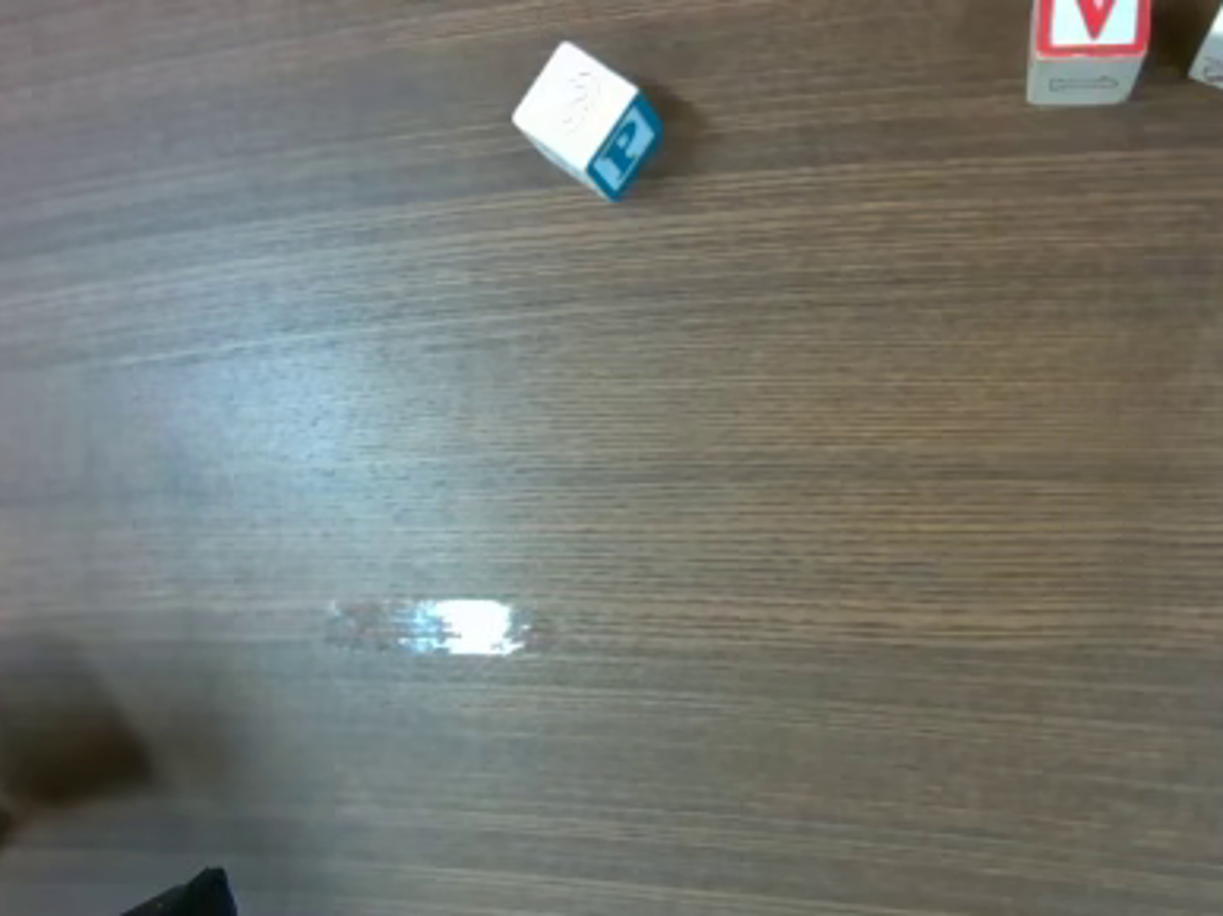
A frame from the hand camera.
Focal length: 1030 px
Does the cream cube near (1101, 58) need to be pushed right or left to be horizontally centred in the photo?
left
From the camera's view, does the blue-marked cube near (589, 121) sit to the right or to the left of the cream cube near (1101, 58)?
left
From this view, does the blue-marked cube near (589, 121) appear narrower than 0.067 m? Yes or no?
yes
